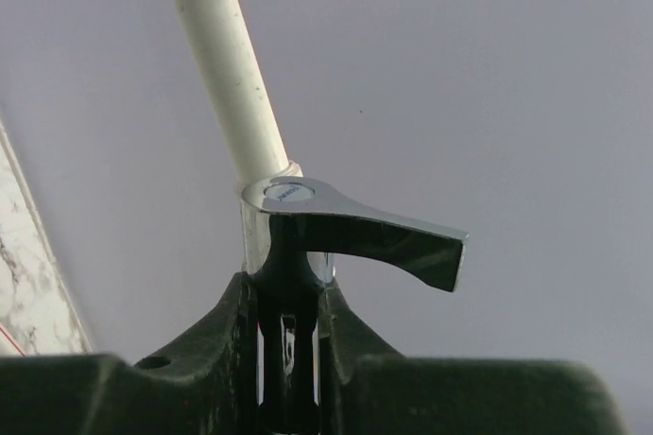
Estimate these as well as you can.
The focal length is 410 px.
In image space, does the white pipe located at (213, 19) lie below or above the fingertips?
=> The white pipe located at (213, 19) appears above the fingertips in the image.
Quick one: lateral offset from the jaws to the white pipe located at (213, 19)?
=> Probably 3 centimetres to the left.
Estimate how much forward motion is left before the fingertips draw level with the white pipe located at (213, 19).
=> 8 centimetres in the pointing direction.
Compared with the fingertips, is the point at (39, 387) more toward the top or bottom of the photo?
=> The point at (39, 387) is closer to the bottom edge than the fingertips.
